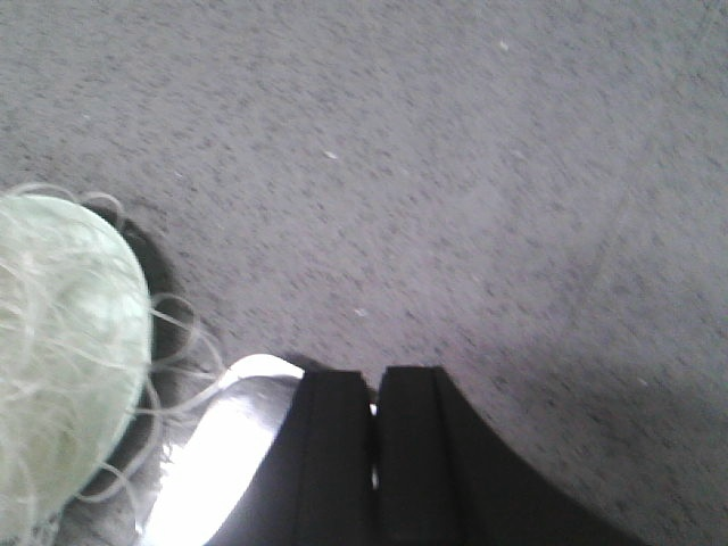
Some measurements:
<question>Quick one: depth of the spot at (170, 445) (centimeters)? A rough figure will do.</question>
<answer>28 cm</answer>
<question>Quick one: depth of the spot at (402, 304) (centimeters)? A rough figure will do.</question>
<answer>29 cm</answer>
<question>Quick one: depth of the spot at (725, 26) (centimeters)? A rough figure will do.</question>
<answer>32 cm</answer>
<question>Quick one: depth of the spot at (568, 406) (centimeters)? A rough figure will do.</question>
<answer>27 cm</answer>
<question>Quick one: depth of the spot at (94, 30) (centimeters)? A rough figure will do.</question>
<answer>38 cm</answer>
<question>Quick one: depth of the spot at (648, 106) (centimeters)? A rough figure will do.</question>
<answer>31 cm</answer>
